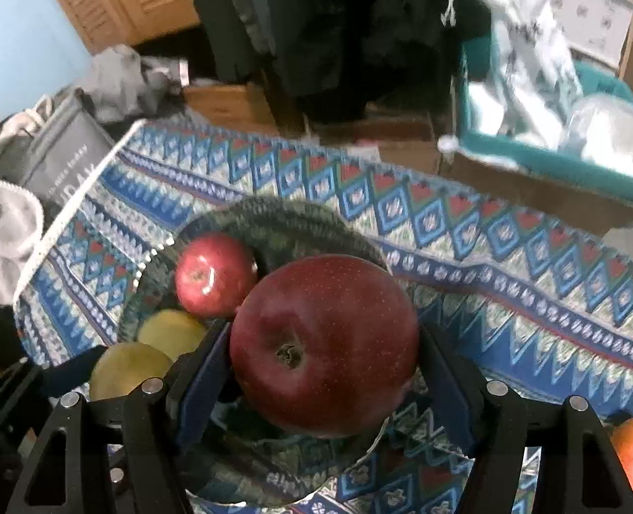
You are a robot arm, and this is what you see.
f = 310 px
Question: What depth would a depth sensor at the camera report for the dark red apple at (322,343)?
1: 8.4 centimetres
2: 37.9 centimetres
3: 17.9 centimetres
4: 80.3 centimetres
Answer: 1

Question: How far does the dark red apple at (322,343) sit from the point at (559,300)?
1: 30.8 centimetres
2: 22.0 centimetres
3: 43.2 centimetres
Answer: 2

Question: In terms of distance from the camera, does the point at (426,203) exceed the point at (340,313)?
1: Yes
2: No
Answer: 1

